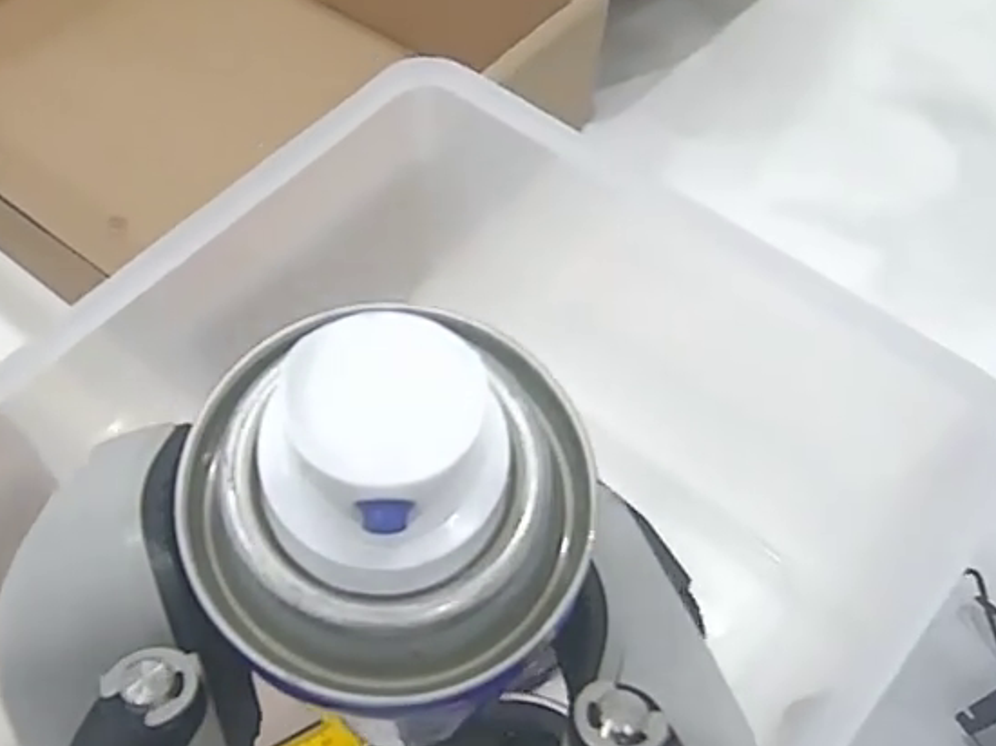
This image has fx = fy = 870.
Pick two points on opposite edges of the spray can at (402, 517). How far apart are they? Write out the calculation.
Actual size ≈ 5.0 cm
Edges: (201, 415), (572, 604)
Apparent size = √((572 − 201)² + (604 − 415)²) = 416 px
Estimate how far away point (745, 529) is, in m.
0.290
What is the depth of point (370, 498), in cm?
9.0
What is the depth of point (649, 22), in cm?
41.5
